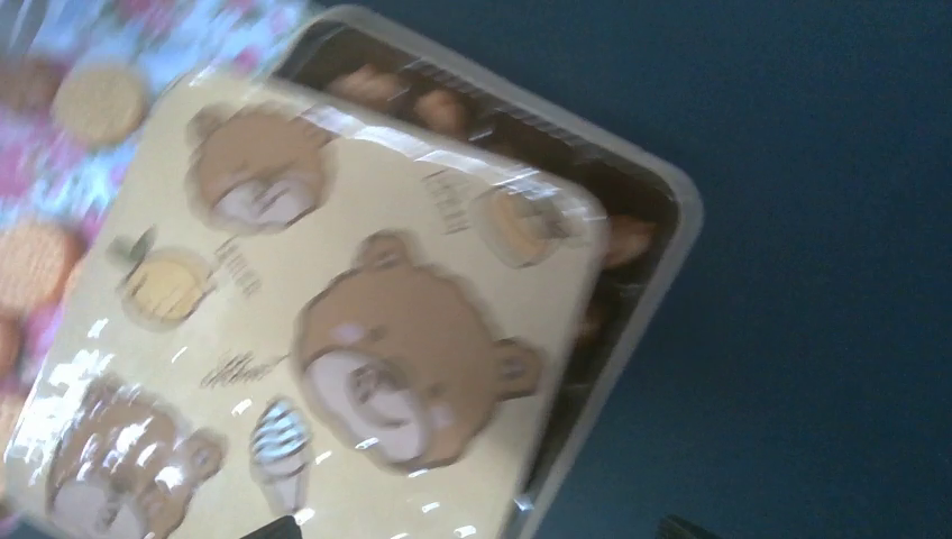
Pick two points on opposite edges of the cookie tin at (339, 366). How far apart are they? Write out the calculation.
Actual size ≈ 18.7 cm
Edges: (79, 276), (538, 436)
Size in pixels = √((538 - 79)² + (436 - 276)²) = 486 px
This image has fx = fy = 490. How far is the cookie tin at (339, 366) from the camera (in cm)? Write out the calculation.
Depth = focal length · actual size / size in pixels = 490 · 18.7 / 486 = 18.9 cm
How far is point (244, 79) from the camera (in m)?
0.20
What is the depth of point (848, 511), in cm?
21.3
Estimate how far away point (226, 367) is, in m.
0.18
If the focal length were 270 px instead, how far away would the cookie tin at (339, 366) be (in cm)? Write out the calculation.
Depth = focal length · actual size / size in pixels = 270 · 18.7 / 486 = 10.4 cm
